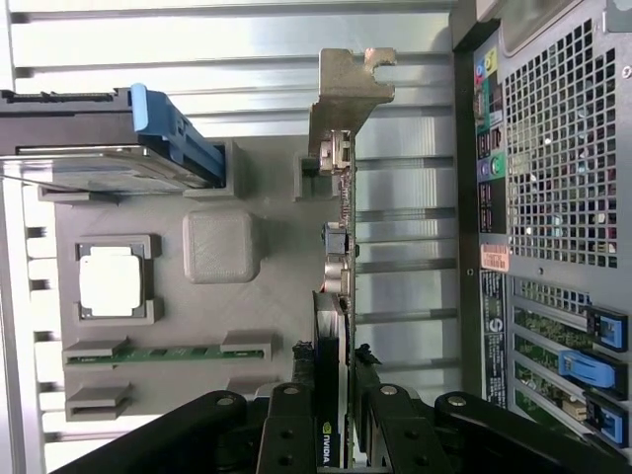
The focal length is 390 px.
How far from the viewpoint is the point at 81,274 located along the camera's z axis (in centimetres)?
27.3

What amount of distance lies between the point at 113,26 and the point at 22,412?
0.31 meters

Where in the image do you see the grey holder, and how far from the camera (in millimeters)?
(267, 295), 294 millimeters

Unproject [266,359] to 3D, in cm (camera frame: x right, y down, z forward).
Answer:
(-3.4, 8.3, 27.1)

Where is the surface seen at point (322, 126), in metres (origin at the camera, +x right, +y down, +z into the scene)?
(0.003, -0.042, 0.141)

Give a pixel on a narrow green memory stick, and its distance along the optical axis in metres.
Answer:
[163,353], 0.281 metres

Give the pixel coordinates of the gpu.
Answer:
(339,227)

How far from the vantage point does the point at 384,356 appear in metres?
0.30

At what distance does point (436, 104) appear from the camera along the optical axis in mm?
299

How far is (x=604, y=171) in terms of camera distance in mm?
166

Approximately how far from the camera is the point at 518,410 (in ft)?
0.92

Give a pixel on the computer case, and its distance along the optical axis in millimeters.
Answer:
(553, 148), 200 millimeters

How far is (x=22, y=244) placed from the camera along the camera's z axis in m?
0.29

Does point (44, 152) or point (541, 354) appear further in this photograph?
point (541, 354)

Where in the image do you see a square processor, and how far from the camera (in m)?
(110, 281), 0.273 m

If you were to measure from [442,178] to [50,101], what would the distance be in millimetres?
253

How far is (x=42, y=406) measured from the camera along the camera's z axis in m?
0.30

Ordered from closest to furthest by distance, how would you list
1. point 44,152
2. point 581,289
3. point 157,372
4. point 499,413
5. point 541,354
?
point 499,413 < point 44,152 < point 581,289 < point 541,354 < point 157,372

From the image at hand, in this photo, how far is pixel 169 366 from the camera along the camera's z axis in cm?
29.1

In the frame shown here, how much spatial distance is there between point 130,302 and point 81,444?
13.0 centimetres

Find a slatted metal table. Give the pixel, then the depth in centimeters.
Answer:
[197, 44], 29.4 centimeters

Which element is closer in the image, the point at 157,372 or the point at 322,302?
the point at 322,302

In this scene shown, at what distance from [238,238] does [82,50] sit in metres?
0.25
